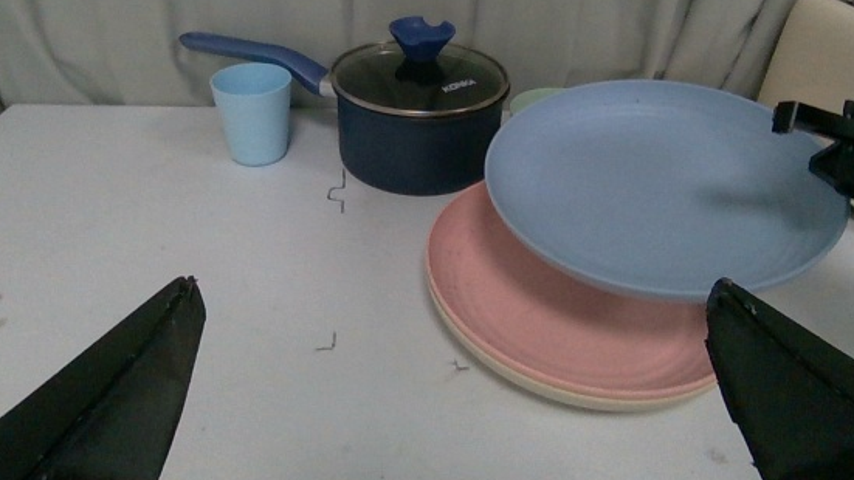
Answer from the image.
**Question:** What's the distance between the gripper's fingertips and the pink plate at [577, 344]?
**Answer:** 34.6 cm

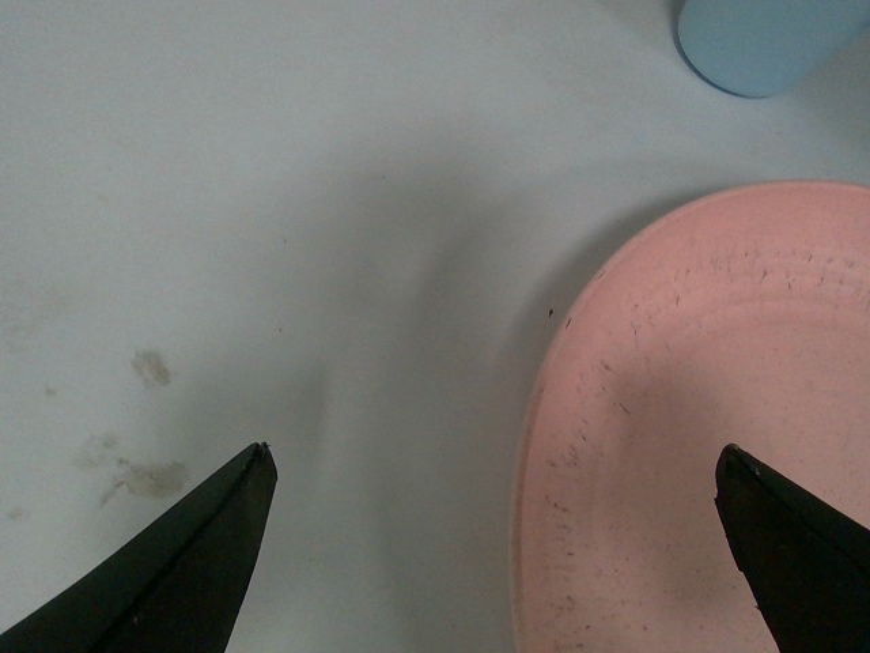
**Question:** What's the distance between the gripper's fingertips and the pink plate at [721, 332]?
**Answer:** 11.9 cm

